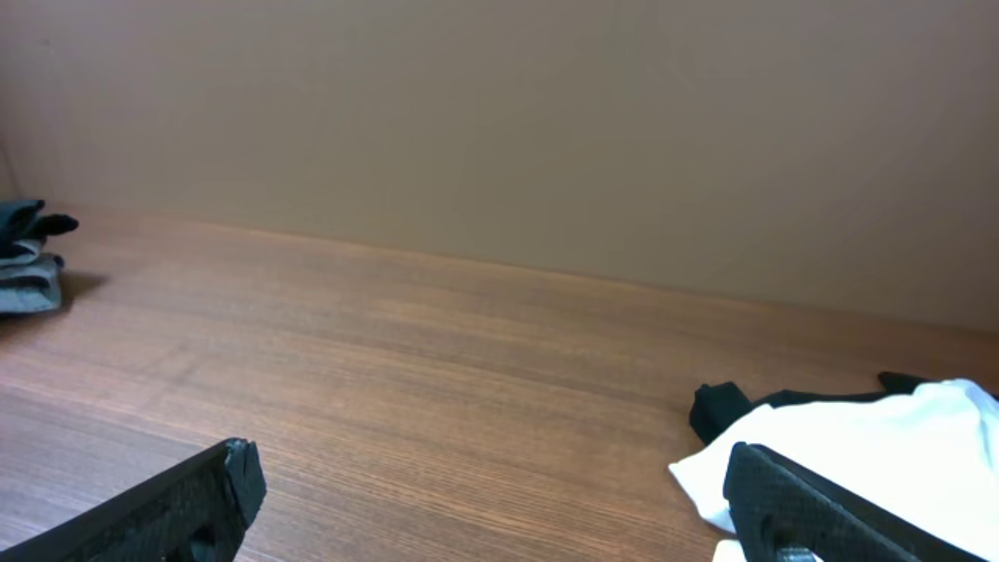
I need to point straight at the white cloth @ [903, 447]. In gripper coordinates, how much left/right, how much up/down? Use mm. 265 millimetres to the right, 164 millimetres down
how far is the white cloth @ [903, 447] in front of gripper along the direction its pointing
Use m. 0.182 metres
